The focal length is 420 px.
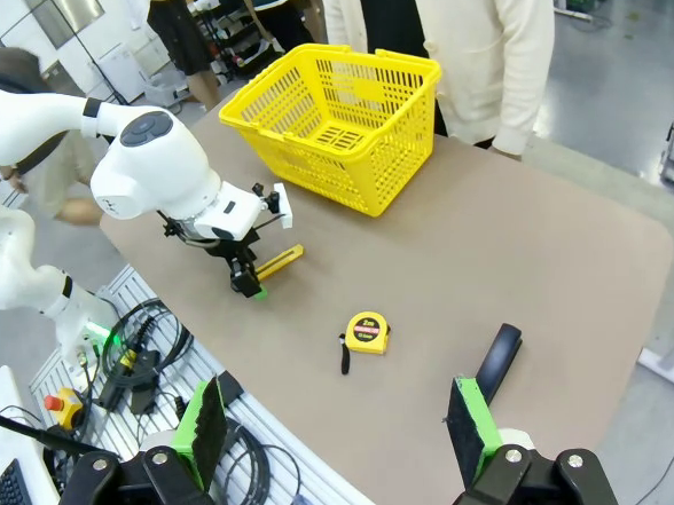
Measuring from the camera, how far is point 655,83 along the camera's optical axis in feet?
6.234

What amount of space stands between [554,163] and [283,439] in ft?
5.776

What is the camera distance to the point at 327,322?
63.6 cm

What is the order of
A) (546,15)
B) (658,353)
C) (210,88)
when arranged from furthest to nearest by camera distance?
(210,88)
(658,353)
(546,15)

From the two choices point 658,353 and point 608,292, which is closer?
point 608,292

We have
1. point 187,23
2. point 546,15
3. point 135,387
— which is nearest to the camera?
point 546,15

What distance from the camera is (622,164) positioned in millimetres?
1667

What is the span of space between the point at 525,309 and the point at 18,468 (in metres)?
1.176

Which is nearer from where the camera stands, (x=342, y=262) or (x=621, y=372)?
(x=621, y=372)

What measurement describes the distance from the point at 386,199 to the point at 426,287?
0.175m

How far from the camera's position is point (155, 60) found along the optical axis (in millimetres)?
3749

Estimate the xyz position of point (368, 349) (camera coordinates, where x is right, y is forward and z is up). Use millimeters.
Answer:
(44, 571, -136)

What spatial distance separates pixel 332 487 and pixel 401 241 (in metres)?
0.429

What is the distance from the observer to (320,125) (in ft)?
2.962

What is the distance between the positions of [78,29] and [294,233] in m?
4.020

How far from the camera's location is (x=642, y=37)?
86.04 inches

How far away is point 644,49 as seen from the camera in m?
2.101

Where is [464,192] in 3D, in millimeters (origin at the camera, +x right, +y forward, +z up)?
(222, 697, 104)

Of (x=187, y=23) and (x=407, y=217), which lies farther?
(x=187, y=23)

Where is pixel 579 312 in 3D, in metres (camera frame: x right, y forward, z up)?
(0.345, 0.518, -0.083)

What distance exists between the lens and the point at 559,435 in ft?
1.433

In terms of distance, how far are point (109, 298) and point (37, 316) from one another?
1898 mm

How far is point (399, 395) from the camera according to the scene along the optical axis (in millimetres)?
536
